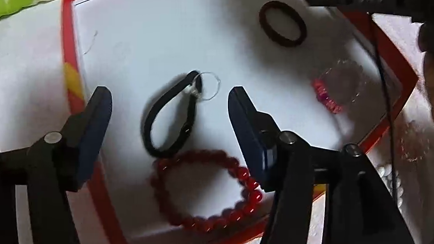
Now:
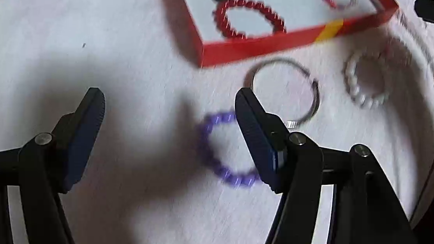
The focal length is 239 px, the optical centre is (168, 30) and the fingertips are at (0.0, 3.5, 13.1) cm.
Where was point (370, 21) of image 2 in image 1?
[386, 119]
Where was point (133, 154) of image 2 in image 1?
out of view
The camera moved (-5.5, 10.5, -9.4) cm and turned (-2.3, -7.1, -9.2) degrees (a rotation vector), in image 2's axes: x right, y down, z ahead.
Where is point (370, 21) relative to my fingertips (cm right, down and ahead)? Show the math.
Match in image 1: (386, 119)
Lens distortion: too large to triangulate
Depth ≈ 19.4 cm
Right of the camera ≈ 22.4 cm
Down from the camera ≈ -1.0 cm
From the fingertips = (right, down, depth) - fingertips = (22.4, -1.0, 19.4) - (0.0, 3.5, 13.1) = (22.4, -4.5, 6.3) cm
If I closed now, would that point be between the fingertips? no
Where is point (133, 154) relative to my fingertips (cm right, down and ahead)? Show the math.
Match in image 1: out of view, so can't triangulate
Depth ≈ 15.6 cm
Right of the camera ≈ -2.5 cm
Down from the camera ≈ 9.1 cm
From the fingertips = (right, down, depth) - fingertips = (-2.5, 9.1, 15.6) - (0.0, 3.5, 13.1) = (-2.5, 5.6, 2.5) cm
If I closed now, would that point be between the fingertips? no
